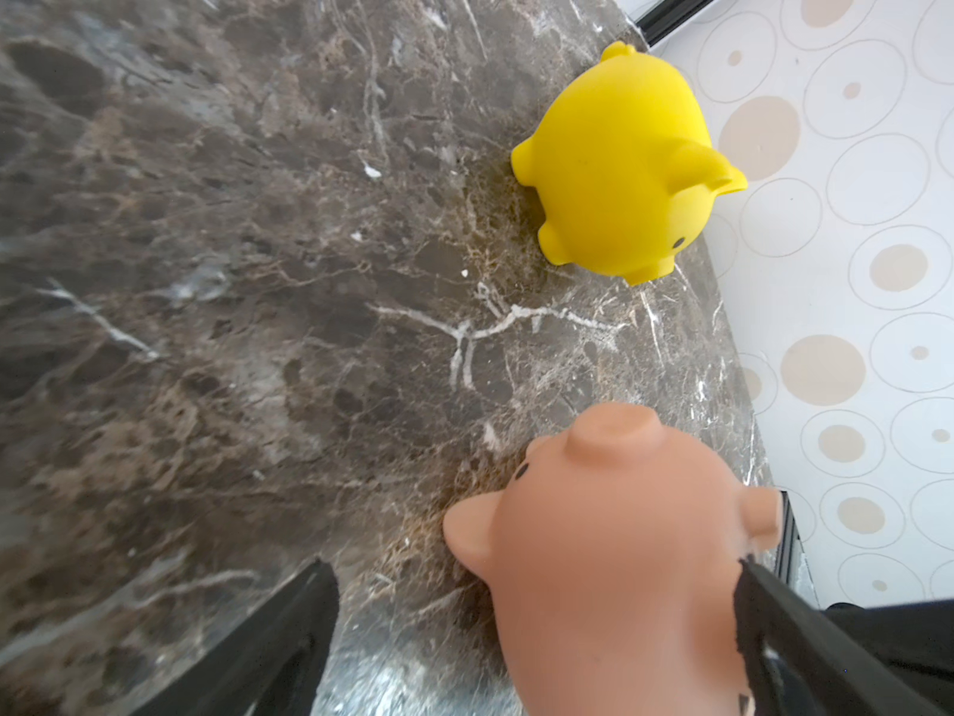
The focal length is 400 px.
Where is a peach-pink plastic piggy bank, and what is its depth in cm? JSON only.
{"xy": [613, 538], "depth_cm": 11.9}
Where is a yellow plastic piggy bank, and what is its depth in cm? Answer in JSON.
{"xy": [625, 170], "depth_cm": 20.8}
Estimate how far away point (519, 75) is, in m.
0.282
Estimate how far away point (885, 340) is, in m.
0.558
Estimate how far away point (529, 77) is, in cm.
29.2
